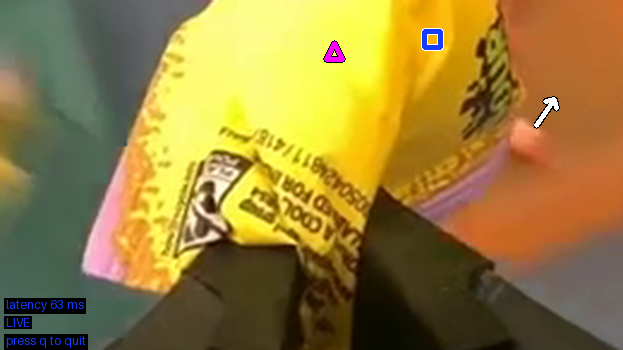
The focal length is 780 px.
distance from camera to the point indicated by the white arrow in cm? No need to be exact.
around 33 cm
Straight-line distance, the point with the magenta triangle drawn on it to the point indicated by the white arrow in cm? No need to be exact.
around 26 cm
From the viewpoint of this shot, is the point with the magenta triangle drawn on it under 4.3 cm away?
nope
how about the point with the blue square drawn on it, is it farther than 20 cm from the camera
nope
